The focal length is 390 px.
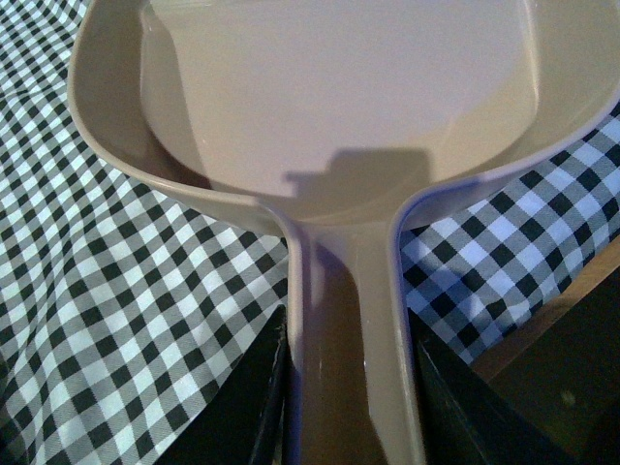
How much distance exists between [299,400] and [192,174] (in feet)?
0.431

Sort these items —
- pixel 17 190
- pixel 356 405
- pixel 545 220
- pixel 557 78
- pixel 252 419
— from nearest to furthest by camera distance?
pixel 252 419
pixel 356 405
pixel 557 78
pixel 545 220
pixel 17 190

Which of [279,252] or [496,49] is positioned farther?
[279,252]

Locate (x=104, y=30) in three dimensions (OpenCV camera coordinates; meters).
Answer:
(-0.096, -0.097, 0.180)

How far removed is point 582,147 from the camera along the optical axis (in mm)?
204

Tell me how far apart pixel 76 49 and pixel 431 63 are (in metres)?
0.156

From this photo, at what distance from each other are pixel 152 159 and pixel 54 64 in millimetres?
271

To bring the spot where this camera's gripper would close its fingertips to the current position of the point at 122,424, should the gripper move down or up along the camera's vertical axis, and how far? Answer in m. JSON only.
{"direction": "down", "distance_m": 0.076}

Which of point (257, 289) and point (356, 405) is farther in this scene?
point (257, 289)

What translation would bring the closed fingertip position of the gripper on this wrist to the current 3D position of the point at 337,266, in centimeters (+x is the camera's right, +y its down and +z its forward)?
(-0.1, -1.4, 0.2)

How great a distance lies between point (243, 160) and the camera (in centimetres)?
18.0

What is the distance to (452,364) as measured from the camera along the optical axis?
7.7 centimetres

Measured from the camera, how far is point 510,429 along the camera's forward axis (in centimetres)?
6.3

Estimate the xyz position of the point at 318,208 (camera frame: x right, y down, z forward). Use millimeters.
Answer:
(4, -13, 168)

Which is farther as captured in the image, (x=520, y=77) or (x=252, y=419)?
(x=520, y=77)

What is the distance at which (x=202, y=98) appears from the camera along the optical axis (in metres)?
0.193

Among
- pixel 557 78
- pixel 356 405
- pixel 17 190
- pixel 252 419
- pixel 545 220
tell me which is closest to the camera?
pixel 252 419

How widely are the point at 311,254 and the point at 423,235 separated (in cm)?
12.1

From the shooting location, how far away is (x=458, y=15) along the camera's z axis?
0.600ft

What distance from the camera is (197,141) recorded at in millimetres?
187

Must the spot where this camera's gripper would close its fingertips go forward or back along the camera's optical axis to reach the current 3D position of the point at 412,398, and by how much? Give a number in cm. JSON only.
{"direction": "back", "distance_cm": 2.2}

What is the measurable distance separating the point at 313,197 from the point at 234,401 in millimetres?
113

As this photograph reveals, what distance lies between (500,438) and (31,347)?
0.260 m

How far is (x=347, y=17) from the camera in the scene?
191 mm

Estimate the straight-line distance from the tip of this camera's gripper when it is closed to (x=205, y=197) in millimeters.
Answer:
49

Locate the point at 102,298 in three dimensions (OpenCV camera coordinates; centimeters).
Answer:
(-12.4, 3.6, 23.0)

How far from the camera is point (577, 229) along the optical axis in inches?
7.77
